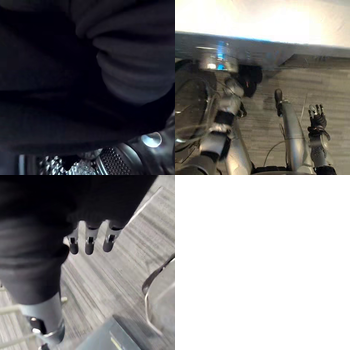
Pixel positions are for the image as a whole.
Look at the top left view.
depth from camera for the drum at <113, 162>
I need it in centimeters. Number only.
49.0
Would the spot at pixel <140, 28> be more than 3 cm from the camera in this shot?
yes
In this picture, how far from the camera is the spot at pixel <27, 125> (centimeters)? Number only.
8.4
